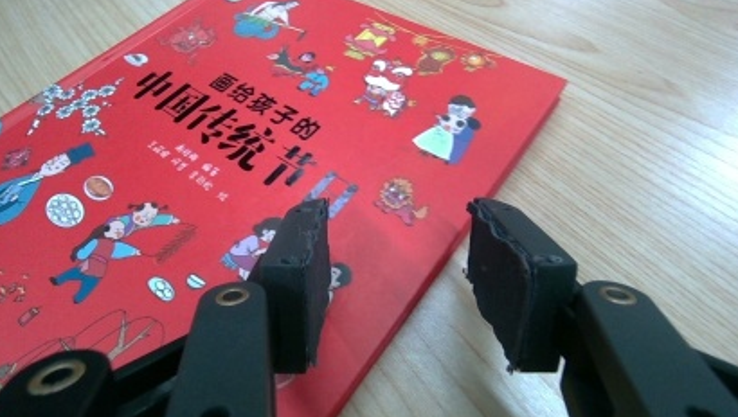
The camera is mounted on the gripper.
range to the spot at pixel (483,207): 9.0 centimeters
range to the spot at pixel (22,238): 12.3 centimeters
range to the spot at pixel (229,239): 11.8 centimeters
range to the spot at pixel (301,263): 6.8 centimeters
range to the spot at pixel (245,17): 18.0 centimeters
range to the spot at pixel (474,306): 11.4 centimeters
